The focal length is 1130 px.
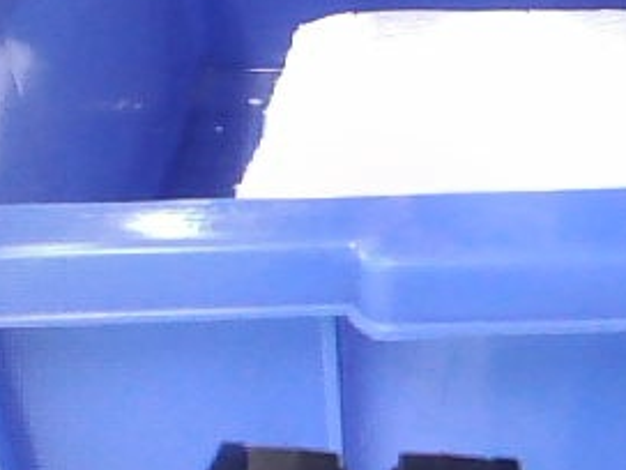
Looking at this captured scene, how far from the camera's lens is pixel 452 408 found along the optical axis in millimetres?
213

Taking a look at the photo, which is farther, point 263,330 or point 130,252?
point 263,330

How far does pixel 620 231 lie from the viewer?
177 mm

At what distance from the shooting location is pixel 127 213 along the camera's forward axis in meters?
0.190

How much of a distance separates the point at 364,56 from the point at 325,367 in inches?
11.34

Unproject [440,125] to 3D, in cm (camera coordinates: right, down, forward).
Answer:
(4.7, -4.0, 42.0)

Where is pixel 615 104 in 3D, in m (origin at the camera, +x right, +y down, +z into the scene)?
(0.114, -0.049, 0.428)

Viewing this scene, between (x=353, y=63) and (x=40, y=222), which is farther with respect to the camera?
(x=353, y=63)

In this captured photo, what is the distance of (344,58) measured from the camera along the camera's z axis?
47.1 centimetres

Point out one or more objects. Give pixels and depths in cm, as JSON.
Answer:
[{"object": "white foam block", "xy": [592, 102], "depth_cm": 43.1}]

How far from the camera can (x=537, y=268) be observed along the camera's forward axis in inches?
6.87

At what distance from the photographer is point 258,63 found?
0.641 m

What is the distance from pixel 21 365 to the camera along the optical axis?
21.0 centimetres

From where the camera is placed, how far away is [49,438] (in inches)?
8.73

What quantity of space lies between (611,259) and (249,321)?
2.51 inches

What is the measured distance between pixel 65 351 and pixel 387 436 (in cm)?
6.3

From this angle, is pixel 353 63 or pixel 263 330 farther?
pixel 353 63

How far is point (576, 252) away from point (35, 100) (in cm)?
20.7
